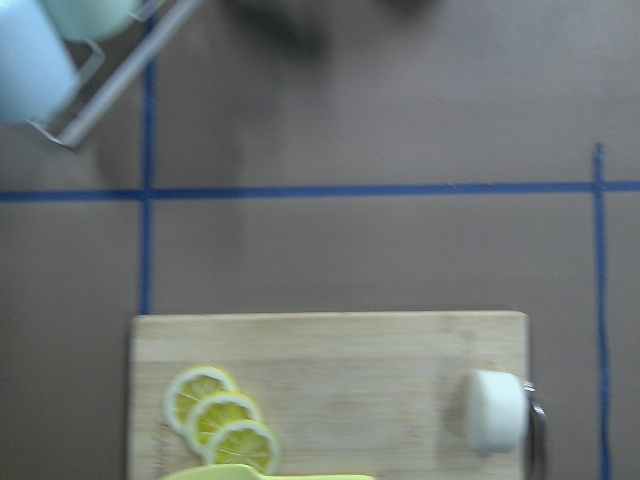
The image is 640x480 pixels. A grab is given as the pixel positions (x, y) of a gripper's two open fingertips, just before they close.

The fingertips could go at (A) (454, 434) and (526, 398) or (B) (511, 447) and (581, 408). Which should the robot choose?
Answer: A

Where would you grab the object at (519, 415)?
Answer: [[487, 356], [491, 458]]

